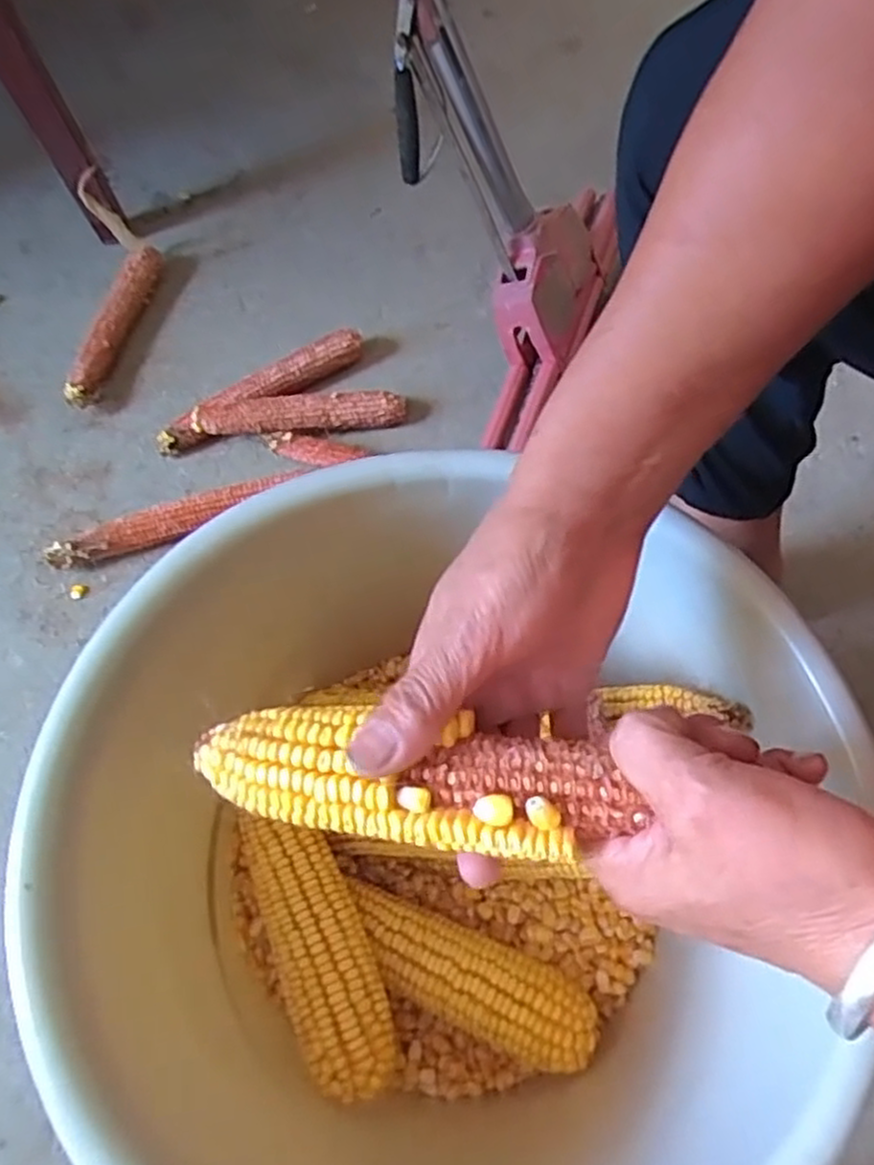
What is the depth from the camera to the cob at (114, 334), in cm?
79.1
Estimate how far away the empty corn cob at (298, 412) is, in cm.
74.6
